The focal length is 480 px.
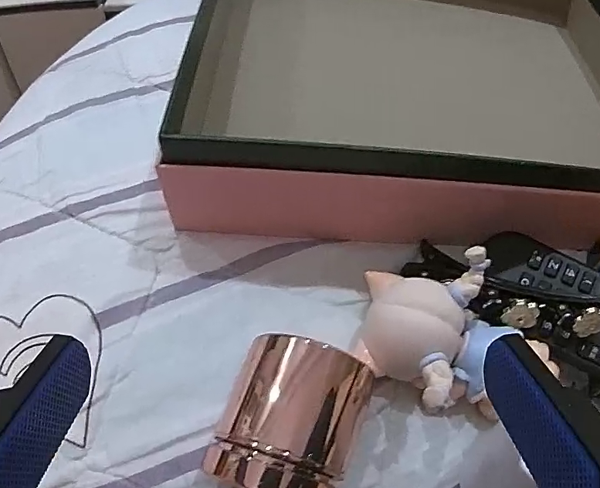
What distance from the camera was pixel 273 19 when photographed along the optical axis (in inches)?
11.59

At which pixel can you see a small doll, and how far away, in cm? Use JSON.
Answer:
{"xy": [418, 327], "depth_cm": 16.4}

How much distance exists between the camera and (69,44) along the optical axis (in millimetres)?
888

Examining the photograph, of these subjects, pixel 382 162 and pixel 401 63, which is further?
pixel 401 63

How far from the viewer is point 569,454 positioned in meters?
0.07

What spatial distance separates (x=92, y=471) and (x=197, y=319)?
7.6 centimetres

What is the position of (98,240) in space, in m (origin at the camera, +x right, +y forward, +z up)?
(-0.092, 0.204, 0.000)

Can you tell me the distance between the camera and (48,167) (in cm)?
22.3

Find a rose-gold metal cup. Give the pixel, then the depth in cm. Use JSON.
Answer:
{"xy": [291, 420], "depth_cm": 13.8}

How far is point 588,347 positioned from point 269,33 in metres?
0.26

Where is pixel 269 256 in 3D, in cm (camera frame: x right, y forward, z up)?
(-1.3, 20.9, -0.5)

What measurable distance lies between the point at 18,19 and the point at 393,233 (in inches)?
39.40

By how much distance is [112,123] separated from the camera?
241 millimetres

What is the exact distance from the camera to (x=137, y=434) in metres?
0.16

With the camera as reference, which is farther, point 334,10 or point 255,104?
point 334,10

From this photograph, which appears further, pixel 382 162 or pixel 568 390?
pixel 382 162

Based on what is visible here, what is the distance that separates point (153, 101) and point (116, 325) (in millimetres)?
133

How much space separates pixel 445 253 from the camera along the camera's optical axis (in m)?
0.22

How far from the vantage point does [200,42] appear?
0.21m
